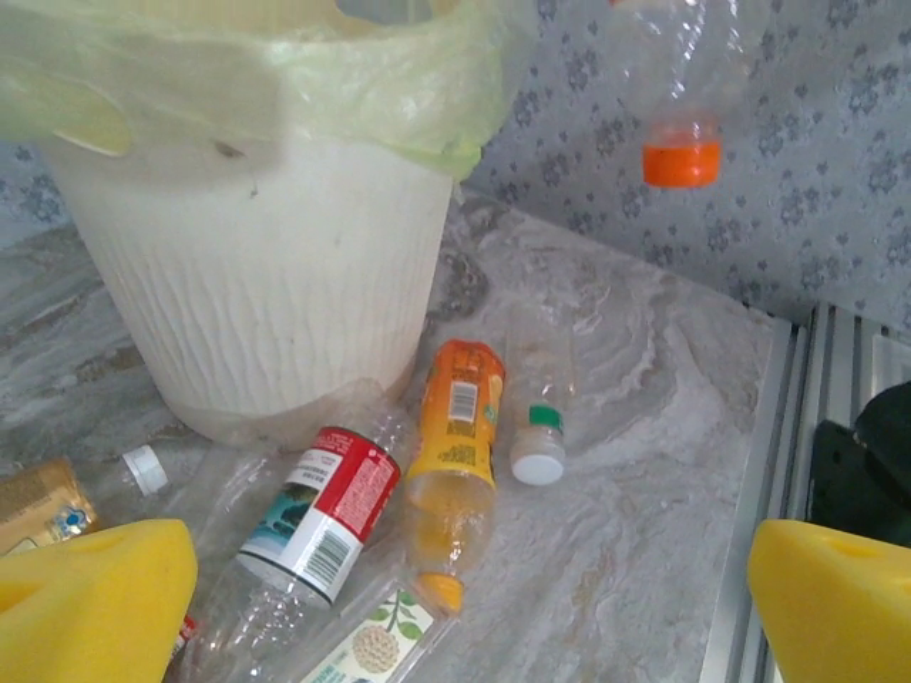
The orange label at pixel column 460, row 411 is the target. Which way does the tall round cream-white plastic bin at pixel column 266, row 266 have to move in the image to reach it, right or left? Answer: right
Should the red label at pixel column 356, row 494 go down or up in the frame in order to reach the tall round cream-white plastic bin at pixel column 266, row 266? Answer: up
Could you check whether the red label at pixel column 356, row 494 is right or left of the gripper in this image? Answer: left
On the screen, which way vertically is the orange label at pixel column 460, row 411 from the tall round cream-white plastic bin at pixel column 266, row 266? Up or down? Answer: down
